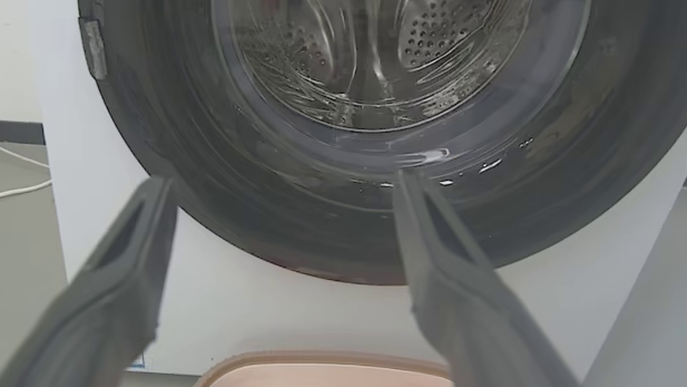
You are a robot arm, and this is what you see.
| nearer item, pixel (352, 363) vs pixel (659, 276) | Pixel (352, 363) |
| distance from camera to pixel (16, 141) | 112.6 cm |
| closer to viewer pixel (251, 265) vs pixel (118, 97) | Pixel (118, 97) |
